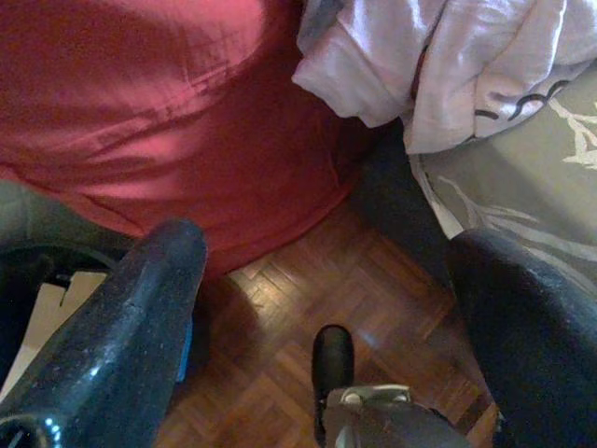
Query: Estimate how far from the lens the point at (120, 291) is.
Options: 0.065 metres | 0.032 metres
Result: 0.065 metres
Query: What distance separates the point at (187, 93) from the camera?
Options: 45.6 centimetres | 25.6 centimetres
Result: 25.6 centimetres
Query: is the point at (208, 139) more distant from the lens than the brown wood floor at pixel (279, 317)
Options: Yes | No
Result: No
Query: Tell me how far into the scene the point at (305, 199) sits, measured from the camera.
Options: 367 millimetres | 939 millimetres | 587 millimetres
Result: 587 millimetres
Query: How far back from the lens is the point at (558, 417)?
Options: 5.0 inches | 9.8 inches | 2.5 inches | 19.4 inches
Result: 2.5 inches
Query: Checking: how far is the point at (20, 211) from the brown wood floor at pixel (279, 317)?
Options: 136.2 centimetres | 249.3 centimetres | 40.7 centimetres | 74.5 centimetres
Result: 40.7 centimetres
